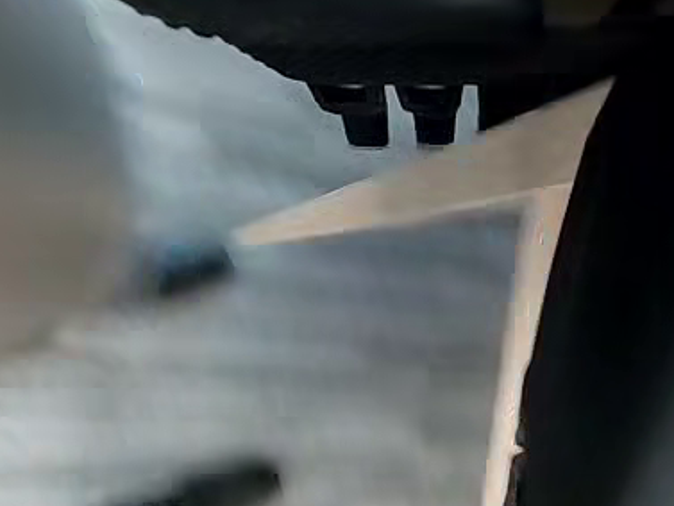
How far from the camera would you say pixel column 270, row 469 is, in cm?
69.0 centimeters.
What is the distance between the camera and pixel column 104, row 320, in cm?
Pixel column 104, row 320 sits about 63.4 centimeters away.
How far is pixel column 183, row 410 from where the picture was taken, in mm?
I'd say 660 millimeters.
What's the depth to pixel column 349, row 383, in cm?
That's 71.7 centimeters.
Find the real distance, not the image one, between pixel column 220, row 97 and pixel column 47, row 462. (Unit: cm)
About 42.3 centimeters, straight-line.
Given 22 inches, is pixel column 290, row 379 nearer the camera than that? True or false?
False
